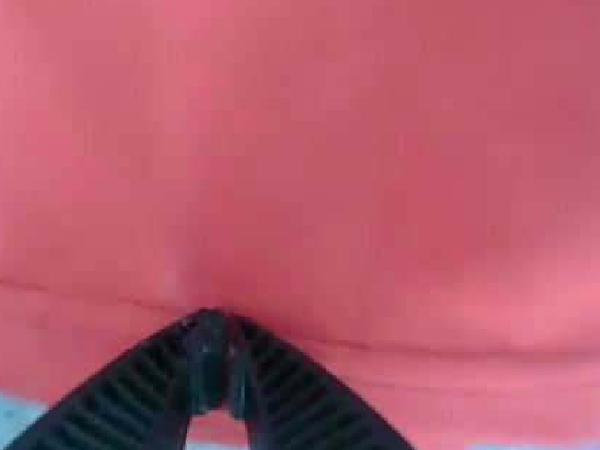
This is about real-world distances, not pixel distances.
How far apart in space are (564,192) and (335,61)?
0.051m

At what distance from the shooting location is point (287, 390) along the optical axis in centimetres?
10.7

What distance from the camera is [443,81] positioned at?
12.2cm

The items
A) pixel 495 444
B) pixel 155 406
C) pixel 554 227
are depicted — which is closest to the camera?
pixel 155 406

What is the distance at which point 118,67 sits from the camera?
0.123 m

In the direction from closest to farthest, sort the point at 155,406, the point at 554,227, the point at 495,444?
1. the point at 155,406
2. the point at 554,227
3. the point at 495,444

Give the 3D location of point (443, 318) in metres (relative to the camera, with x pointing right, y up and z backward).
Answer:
(0.031, -0.020, -0.142)

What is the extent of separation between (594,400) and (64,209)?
4.94 inches

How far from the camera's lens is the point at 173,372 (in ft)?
0.365

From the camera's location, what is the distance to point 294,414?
0.102 m

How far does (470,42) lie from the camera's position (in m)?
0.119

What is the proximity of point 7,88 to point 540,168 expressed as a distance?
0.343 feet

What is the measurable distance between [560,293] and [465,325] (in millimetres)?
20

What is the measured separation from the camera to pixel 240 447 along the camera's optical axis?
0.540 feet

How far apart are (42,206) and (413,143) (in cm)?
7.8

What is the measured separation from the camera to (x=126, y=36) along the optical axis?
0.120m

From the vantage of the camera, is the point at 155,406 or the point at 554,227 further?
the point at 554,227

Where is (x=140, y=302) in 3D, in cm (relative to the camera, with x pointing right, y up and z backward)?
(-3.6, -1.7, -14.4)

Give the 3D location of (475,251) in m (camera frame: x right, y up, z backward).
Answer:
(0.036, -0.006, -0.136)

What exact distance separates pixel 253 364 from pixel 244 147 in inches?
1.68

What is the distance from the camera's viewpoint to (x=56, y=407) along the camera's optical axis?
9.9 cm

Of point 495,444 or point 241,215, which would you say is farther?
point 495,444

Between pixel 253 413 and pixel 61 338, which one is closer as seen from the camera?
pixel 253 413
